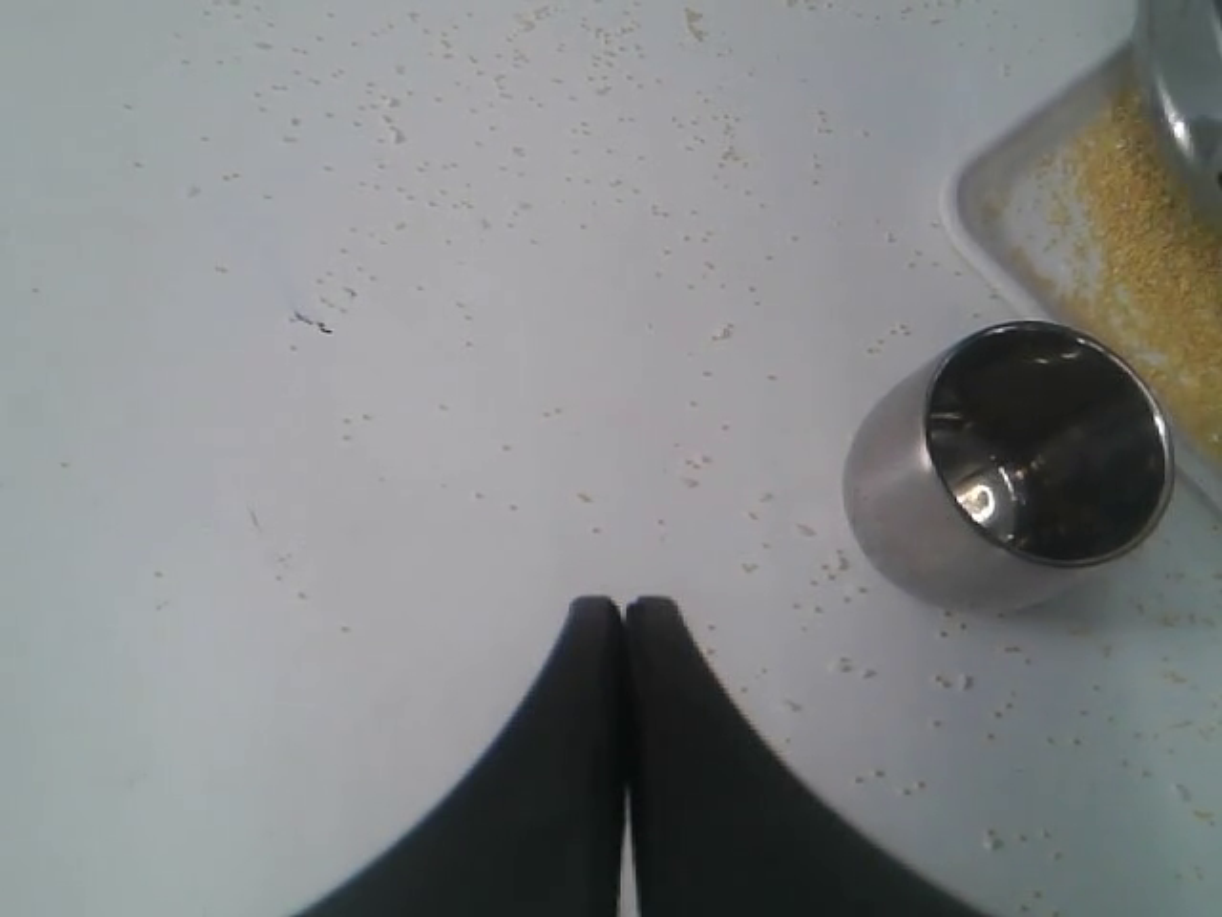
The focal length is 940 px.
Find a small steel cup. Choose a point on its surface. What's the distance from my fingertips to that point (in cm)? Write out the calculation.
Where the fingertips would meet: at (621, 666), depth ≈ 12.0 cm
Small steel cup: at (1012, 469), depth ≈ 31.1 cm
Forward = object depth - fingertip depth = 31.1 - 12.0 = 19.1 cm
Right of the fingertips ≈ 13.1 cm
Down from the fingertips ≈ -1.5 cm
Distance = sqrt(forward^2 + right^2 + down^2) = sqrt(19.1^2 + 13.1^2 + (-1.5)^2) = 23.2 cm
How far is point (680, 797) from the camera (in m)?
0.074
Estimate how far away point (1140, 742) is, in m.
0.302
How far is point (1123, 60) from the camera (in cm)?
38.8
